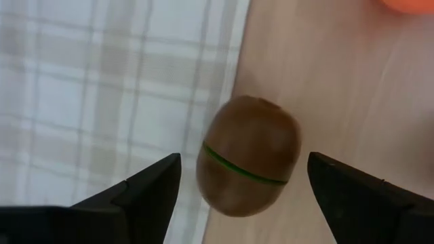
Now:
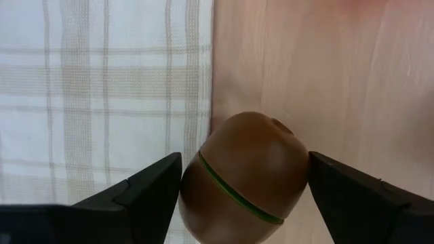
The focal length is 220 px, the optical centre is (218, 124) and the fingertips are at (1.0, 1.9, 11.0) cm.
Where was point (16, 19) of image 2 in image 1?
out of view
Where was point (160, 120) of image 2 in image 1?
[184, 104]
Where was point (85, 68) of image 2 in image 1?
[123, 50]
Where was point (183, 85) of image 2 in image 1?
[209, 77]
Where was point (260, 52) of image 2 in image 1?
[282, 57]
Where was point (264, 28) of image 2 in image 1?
[288, 37]
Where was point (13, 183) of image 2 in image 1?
[43, 142]
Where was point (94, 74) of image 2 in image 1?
[131, 56]
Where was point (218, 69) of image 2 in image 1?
[242, 67]
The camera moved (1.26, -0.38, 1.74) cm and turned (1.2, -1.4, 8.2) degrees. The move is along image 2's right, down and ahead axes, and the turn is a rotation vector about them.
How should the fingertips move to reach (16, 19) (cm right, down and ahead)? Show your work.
In image 1: out of view, so can't triangulate
Estimated depth ≈ 12.4 cm
Right of the camera = (x − centre x) × depth / focal length = (16 − 218) × 12.4 / 220 = -11.4 cm
Down from the camera = (y − centre y) × depth / focal length = (19 − 124) × 12.4 / 220 = -5.9 cm
From the fingertips = (right, down, depth) − fingertips = (-11.4, -5.9, 12.4) − (1.0, 1.9, 11.0) = (-12.4, -7.8, 1.4) cm
Would the fingertips close on that exact spot? no
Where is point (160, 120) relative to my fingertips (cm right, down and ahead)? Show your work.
In image 1: (184, 104)
Lens distortion: small
With the camera's turn undone = (184, 104) rotated by (-1.2, 1.4, -8.2) degrees = (187, 113)
Disparity in x = 187 − 160 = 27 px
Pixels from centre = 187 − 218 = -31 px
Depth = (focal length × move right − pixels from centre × move ahead) / disparity = (220 × 1.26 − (-31) × 1.74) / 27 = (277.2 − (-53.94)) / 27 = 331.14 / 27 = 12.3 cm
Right of the camera = (x − centre x) × depth / focal length = (160 − 218) × 12.3 / 220 = -3.2 cm
Down from the camera = (y − centre y) × depth / focal length = (120 − 124) × 12.3 / 220 = -0.2 cm
From the fingertips = (right, down, depth) − fingertips = (-3.2, -0.2, 12.3) − (1.0, 1.9, 11.0) = (-4.2, -2.1, 1.3) cm
Would the fingertips close on that exact spot? no
